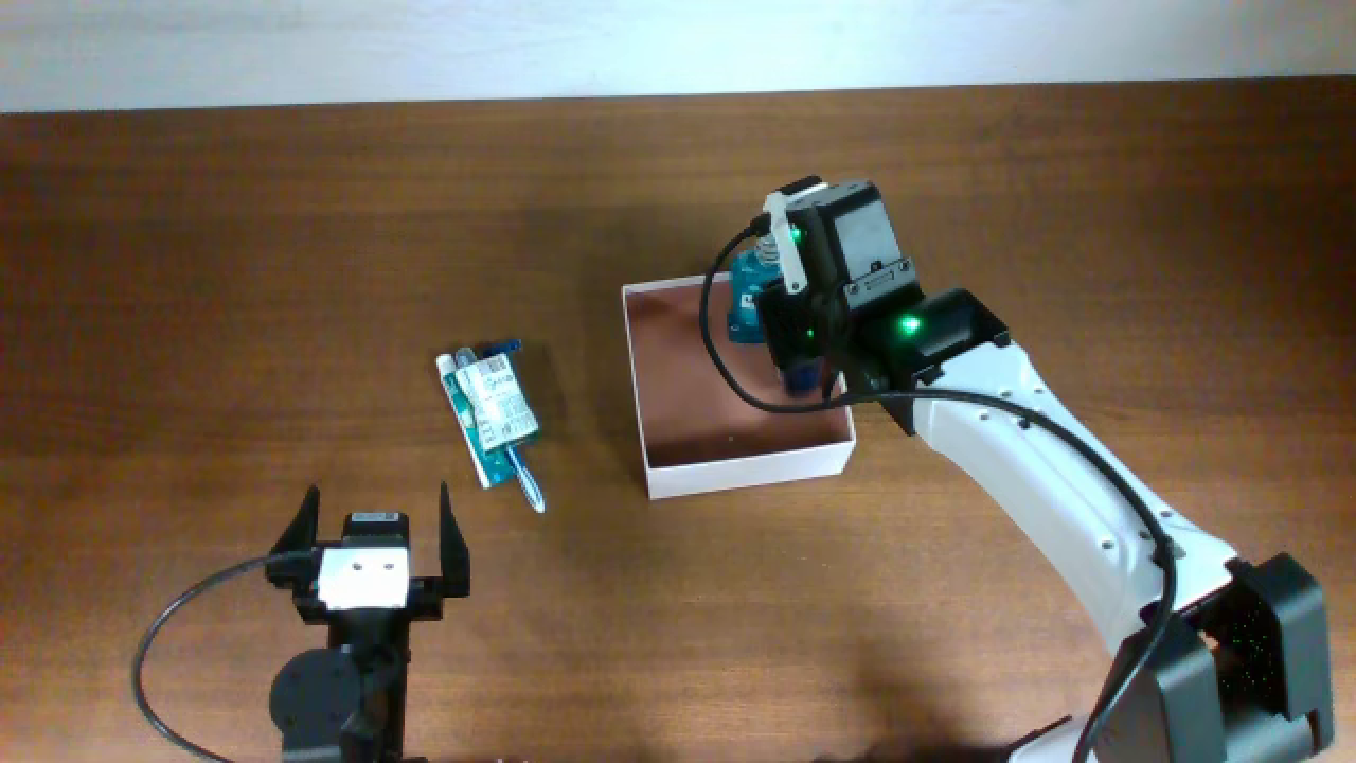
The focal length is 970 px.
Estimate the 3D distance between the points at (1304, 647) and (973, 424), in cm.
17.9
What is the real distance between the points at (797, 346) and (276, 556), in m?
0.413
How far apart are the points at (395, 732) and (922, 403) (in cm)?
41.8
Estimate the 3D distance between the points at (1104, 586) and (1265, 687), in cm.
9.1
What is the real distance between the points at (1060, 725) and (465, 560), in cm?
45.0
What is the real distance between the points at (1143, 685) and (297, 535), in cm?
56.5
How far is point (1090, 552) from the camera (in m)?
0.464
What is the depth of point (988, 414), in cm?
52.2
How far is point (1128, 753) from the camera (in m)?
0.464
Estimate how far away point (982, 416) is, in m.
0.522
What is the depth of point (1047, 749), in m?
0.620
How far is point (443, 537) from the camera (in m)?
0.728
